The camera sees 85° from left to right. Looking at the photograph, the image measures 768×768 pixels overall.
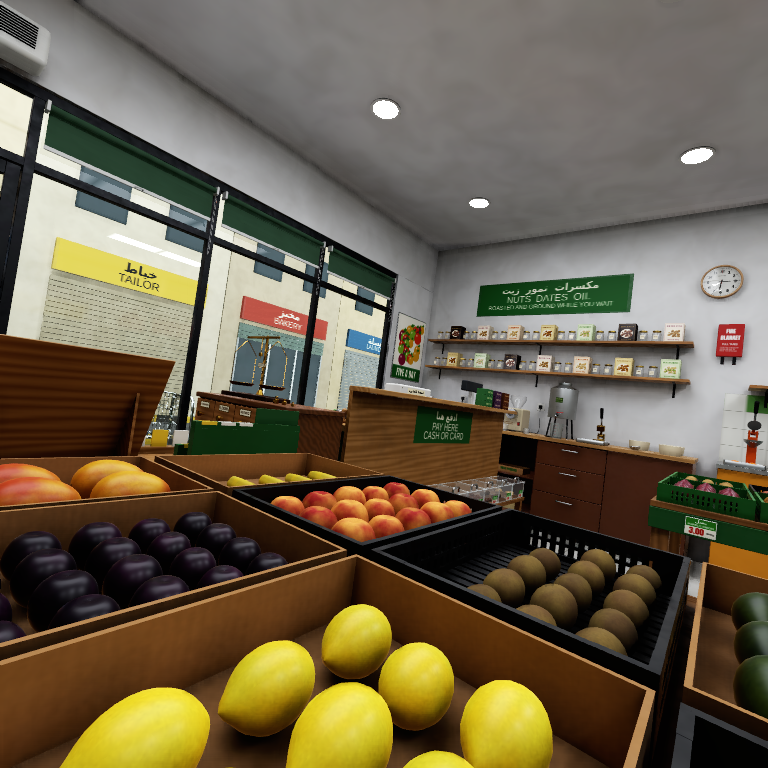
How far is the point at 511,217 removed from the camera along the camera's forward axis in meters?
4.521

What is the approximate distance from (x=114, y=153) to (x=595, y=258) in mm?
4398

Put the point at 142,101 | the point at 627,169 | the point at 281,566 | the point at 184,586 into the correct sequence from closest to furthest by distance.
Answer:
the point at 184,586
the point at 281,566
the point at 142,101
the point at 627,169

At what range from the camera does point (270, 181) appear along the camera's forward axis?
3.646 metres

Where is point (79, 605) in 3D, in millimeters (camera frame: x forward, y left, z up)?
(335, 244, -178)

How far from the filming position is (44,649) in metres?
0.260

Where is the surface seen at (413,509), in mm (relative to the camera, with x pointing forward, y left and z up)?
(736, -52, -221)

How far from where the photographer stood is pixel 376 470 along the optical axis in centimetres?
218.7

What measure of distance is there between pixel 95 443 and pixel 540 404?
4408mm

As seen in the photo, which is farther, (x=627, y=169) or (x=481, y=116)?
(x=627, y=169)

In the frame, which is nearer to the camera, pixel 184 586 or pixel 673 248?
pixel 184 586

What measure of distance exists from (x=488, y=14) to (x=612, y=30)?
677mm

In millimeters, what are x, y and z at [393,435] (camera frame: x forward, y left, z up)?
(2278, -52, -281)

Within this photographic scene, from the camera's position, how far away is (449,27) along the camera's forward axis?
93.27 inches

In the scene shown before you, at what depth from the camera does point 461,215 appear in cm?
462.7

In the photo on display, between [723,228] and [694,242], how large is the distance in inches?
9.02

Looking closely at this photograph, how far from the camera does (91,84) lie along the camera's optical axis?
261.2 cm

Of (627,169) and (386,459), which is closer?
(386,459)

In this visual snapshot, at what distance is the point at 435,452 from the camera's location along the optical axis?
2627 millimetres

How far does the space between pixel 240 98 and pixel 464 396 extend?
12.359 ft

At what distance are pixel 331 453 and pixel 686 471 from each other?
2.958 meters

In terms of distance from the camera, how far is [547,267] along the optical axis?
4.789 metres

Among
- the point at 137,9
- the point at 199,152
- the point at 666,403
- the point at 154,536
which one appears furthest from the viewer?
the point at 666,403
